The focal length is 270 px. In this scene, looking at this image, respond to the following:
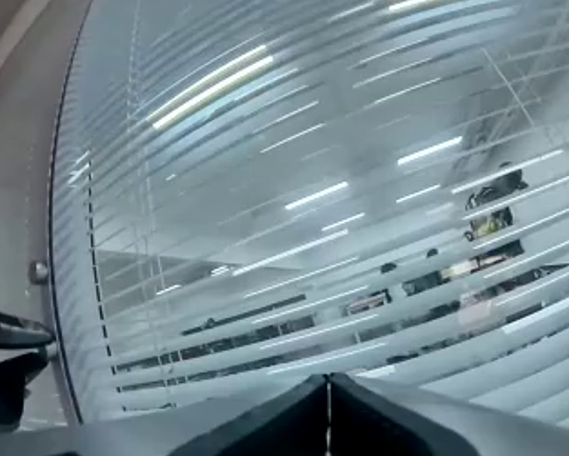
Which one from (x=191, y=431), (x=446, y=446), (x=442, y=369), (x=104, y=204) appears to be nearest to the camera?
(x=446, y=446)

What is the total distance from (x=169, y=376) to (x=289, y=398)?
8.52 inches

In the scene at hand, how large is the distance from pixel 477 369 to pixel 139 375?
317 mm

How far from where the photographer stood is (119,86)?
368 millimetres

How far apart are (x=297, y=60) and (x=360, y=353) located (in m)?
0.277

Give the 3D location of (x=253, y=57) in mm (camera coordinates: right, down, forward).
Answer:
(-38, -189, 282)

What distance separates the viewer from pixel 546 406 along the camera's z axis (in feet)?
0.366

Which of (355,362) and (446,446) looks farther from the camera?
(355,362)

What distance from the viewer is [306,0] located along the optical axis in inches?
10.50

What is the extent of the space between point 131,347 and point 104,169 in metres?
0.237

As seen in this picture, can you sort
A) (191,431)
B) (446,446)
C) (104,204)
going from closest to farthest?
(446,446), (191,431), (104,204)

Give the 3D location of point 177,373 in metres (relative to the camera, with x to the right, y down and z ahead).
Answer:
(-0.107, 0.138, 0.242)

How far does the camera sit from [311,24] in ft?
0.852

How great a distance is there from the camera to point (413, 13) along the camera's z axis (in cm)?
21.6

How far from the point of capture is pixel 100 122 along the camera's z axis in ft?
1.218

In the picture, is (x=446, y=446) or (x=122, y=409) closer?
(x=446, y=446)

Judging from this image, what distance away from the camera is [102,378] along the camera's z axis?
284 millimetres

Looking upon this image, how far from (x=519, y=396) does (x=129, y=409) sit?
0.373m

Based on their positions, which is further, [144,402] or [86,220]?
[86,220]

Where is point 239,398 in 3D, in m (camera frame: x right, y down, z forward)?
(-0.043, 0.149, 0.217)

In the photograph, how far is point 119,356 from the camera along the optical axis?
0.919 ft

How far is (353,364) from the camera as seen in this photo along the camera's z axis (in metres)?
0.180

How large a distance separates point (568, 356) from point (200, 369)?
295 mm
